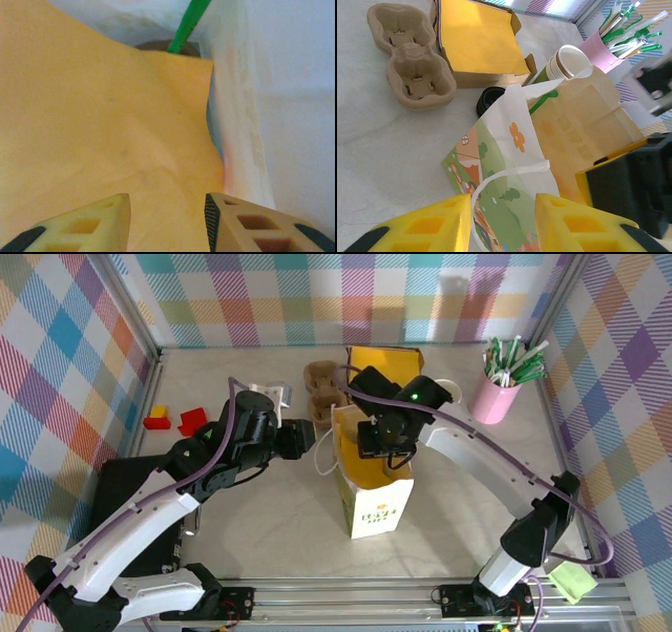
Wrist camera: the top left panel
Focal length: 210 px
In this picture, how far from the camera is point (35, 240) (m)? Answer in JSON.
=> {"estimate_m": 0.057}
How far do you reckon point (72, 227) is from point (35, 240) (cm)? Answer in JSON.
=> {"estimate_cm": 1.3}
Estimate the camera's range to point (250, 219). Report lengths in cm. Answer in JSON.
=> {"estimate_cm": 7.1}
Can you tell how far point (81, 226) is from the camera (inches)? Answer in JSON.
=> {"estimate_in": 2.8}
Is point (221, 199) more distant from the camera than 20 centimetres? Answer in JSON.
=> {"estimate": false}
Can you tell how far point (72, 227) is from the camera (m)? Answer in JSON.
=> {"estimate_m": 0.068}
